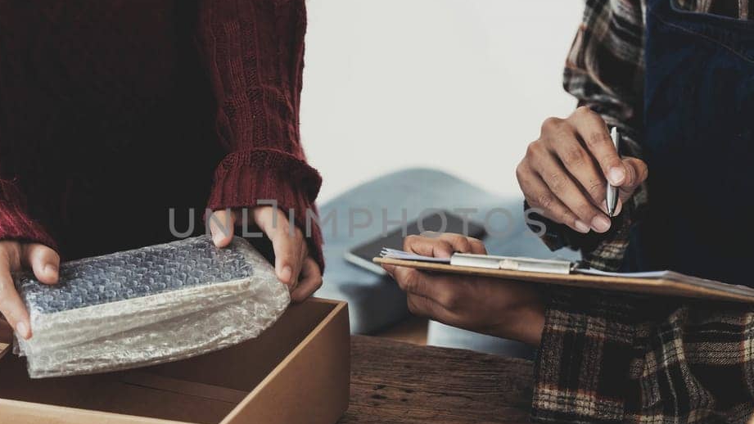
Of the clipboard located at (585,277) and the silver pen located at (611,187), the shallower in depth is the clipboard.
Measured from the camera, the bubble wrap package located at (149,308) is 101.6 centimeters away.
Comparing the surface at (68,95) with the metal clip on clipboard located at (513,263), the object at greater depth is the surface at (68,95).
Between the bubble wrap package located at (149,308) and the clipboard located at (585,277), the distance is 31.0 centimeters.
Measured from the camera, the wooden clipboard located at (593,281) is 102.0 centimeters away.
